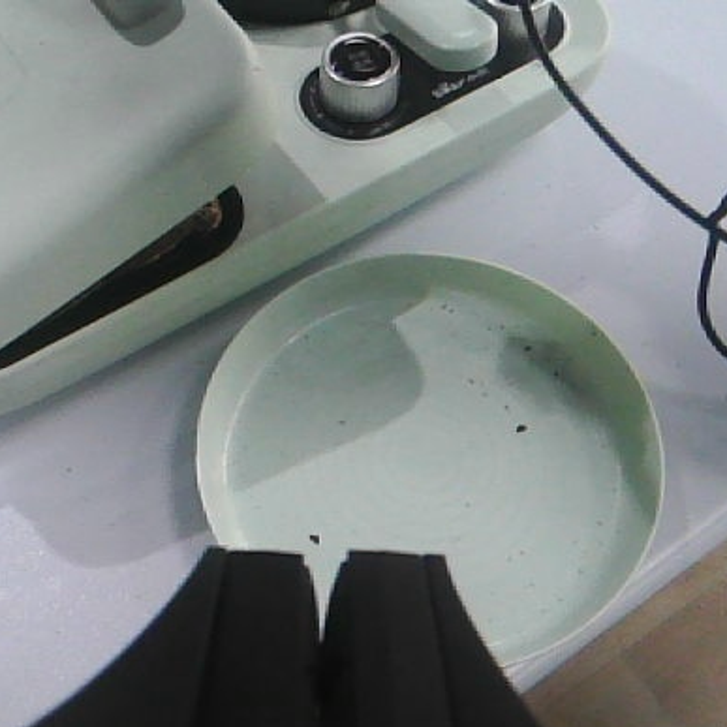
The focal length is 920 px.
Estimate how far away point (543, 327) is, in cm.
40.6
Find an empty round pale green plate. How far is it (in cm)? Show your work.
Position in the image: (271, 367)
Opposite edges: (220, 357), (656, 527)
Apparent span = √((656 − 220)² + (527 − 357)²) = 468 px
Actual span ≈ 18.5 cm
Distance = focal length × actual span ÷ apparent span = 920 × 18.5 ÷ 468 = 36.4 cm
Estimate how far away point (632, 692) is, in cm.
108.6
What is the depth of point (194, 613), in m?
0.10
